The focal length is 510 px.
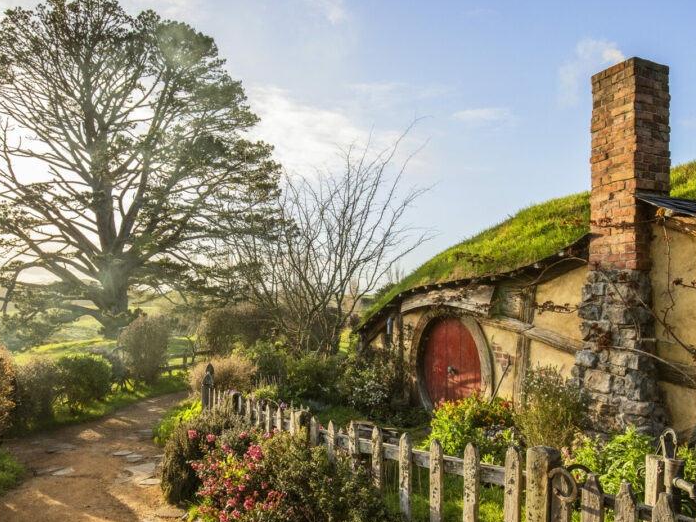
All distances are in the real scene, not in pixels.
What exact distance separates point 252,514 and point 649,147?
639cm

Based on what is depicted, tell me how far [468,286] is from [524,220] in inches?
104

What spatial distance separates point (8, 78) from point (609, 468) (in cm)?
2175

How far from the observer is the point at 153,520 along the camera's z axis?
5962mm

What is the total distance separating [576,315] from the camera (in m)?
7.95

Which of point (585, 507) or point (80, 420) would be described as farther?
point (80, 420)

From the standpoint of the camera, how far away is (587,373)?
6.95 meters

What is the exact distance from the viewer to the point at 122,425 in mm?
10901

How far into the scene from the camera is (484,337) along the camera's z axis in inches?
378

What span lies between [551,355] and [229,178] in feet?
48.3

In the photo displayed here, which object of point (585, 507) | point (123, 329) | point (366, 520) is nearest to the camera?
point (585, 507)

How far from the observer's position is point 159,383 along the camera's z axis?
15377mm

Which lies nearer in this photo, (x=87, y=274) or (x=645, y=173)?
(x=645, y=173)

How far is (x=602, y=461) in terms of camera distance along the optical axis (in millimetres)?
5695

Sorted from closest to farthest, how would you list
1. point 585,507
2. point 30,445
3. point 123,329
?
point 585,507 < point 30,445 < point 123,329

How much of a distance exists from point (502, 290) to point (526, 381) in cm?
187

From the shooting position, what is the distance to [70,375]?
37.3 feet

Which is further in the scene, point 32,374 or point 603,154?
point 32,374

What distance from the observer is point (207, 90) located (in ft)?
65.8

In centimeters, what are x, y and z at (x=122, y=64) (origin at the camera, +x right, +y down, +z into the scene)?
(-871, -753, 1943)

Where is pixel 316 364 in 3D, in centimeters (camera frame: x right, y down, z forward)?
(-75, 244, 1172)

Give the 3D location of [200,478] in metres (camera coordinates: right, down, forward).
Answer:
(-1.90, 2.80, 6.27)

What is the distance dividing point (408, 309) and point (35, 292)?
1338 centimetres
